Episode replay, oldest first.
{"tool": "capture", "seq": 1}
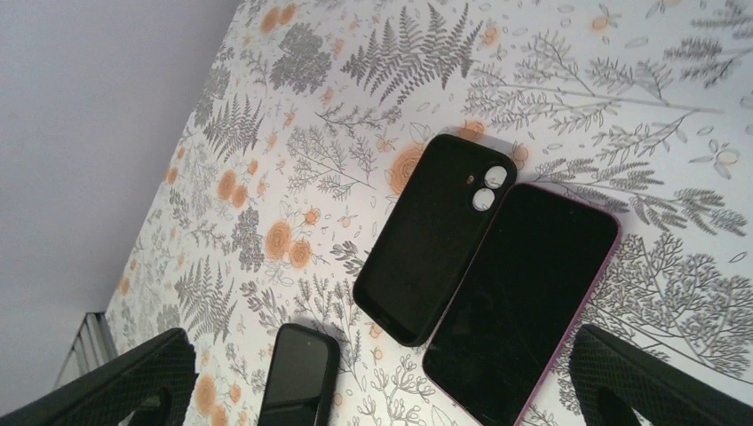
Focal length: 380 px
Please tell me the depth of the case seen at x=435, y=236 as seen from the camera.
Estimated at 28.2cm.
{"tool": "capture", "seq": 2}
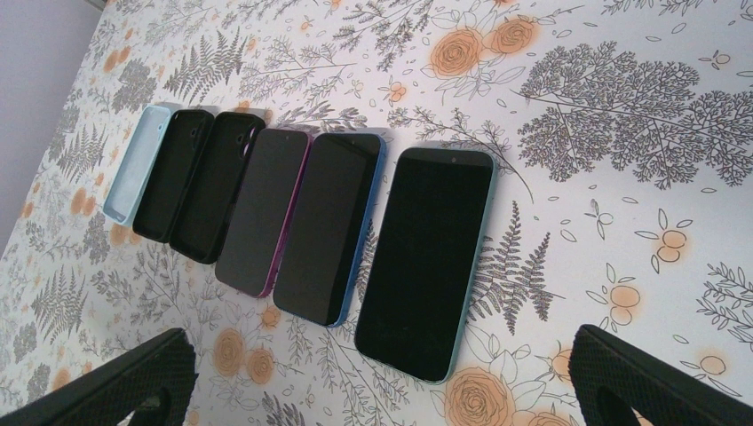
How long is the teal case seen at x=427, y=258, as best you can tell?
Best guess, 14.6cm.
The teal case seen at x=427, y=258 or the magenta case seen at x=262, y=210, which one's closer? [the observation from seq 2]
Should be the teal case.
